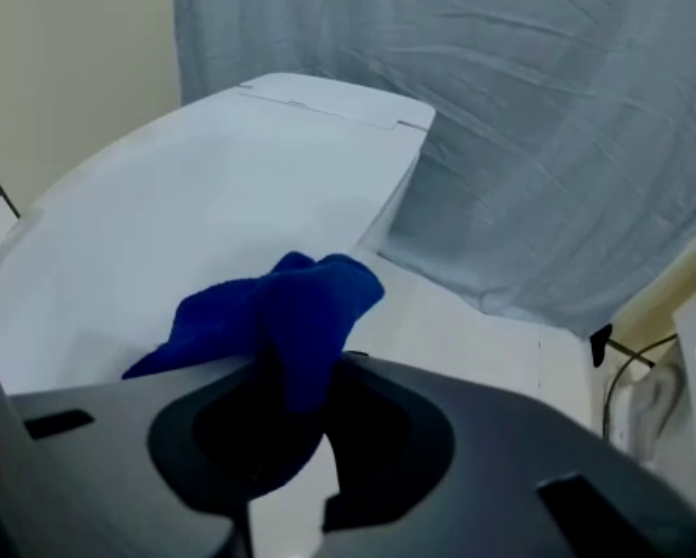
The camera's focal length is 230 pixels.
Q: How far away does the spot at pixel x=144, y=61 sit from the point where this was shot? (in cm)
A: 43 cm
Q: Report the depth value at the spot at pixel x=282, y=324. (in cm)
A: 9 cm
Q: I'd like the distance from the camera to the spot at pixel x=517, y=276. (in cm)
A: 65 cm
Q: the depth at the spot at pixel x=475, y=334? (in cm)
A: 74 cm
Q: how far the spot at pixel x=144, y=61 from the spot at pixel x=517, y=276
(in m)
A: 1.48 m
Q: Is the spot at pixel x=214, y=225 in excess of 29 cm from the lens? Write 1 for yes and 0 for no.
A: 0
